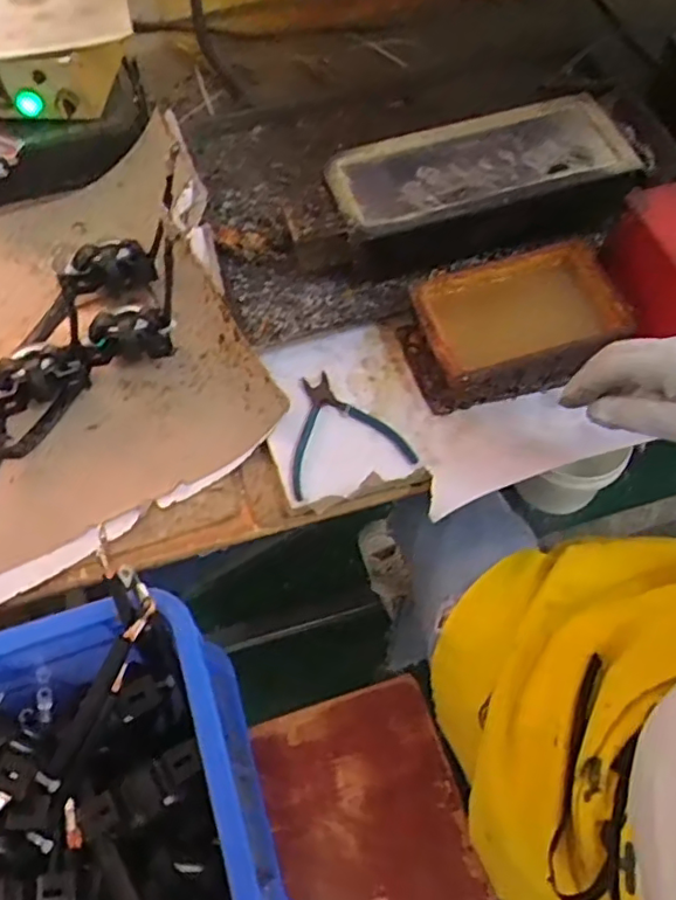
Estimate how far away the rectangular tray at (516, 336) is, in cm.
70.0
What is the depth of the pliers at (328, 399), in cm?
69.0
